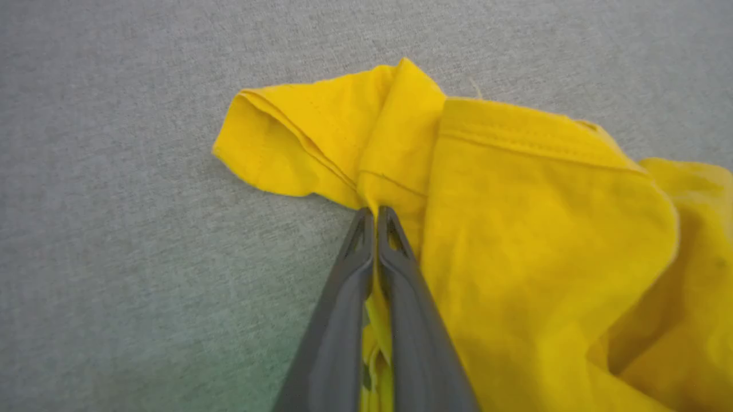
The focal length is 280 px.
The surface at (113, 174) is at a depth of 10.3 cm.
The image puts the surface at (594, 26) at a depth of 16.3 cm.
Relative to the camera, the surface at (149, 126) sits at a depth of 11.0 cm.
The surface at (198, 117) has a depth from the camera of 11.3 cm.
The actual distance between the surface at (394, 188) and the surface at (149, 126) is close to 10.1 cm.
